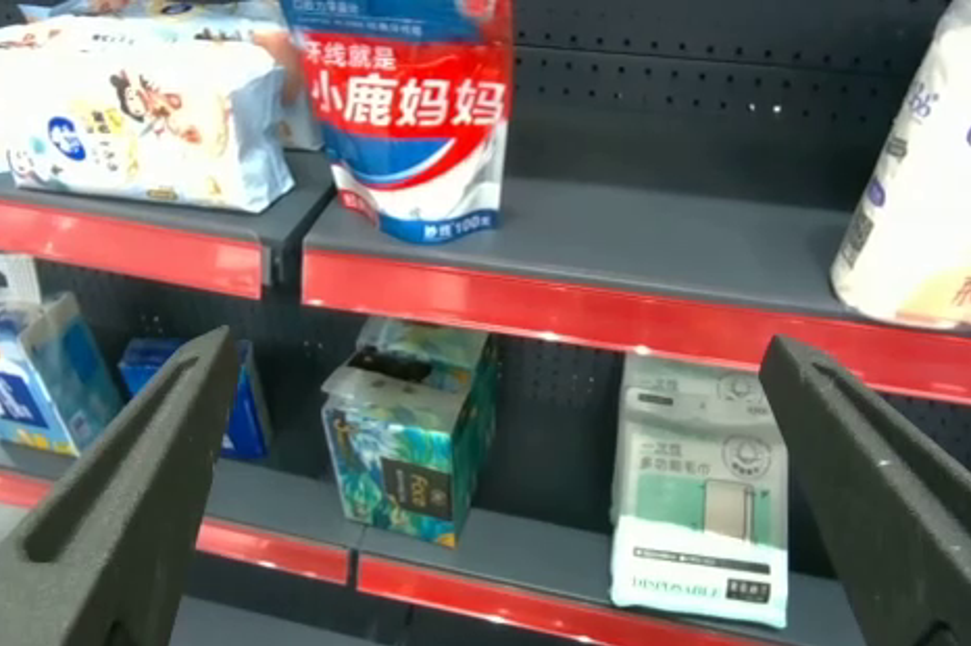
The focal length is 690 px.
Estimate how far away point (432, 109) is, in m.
0.437
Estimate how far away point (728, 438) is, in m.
0.730
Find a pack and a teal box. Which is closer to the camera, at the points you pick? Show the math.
Pack: pixel (405, 59), depth ≈ 42.7 cm
Teal box: pixel (17, 344), depth ≈ 70.9 cm
Comparison: 42.7 < 70.9
Closer: pack
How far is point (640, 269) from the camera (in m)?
0.462
